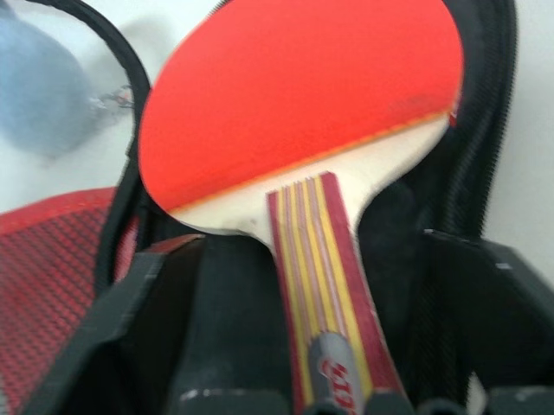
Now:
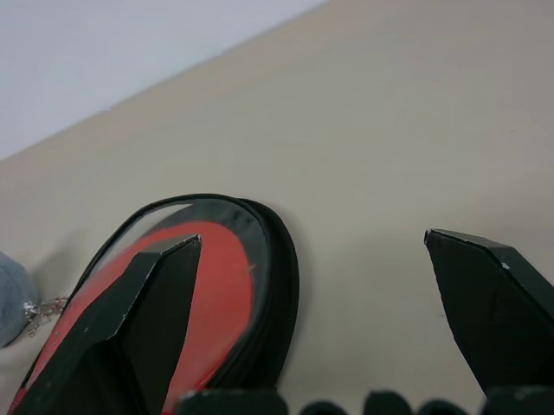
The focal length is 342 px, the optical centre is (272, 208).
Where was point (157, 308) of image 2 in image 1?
on the gripper
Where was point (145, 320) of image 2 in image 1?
on the gripper
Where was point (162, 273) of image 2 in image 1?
on the gripper
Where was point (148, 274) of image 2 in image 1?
on the gripper
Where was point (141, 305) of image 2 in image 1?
on the gripper
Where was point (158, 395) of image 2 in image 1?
on the gripper
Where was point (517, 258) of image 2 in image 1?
on the gripper
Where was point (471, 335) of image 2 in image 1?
on the gripper
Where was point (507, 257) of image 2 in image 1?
on the gripper
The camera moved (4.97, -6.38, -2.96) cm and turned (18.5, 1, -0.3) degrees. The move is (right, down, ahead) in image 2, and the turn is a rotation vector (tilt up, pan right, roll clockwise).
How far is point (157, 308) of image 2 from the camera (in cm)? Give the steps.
In image 1: it moves with the camera, so can't triangulate
Depth by eye ≈ 7.1 cm
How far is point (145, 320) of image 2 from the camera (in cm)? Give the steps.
In image 1: it moves with the camera, so can't triangulate
Depth by eye ≈ 6.6 cm
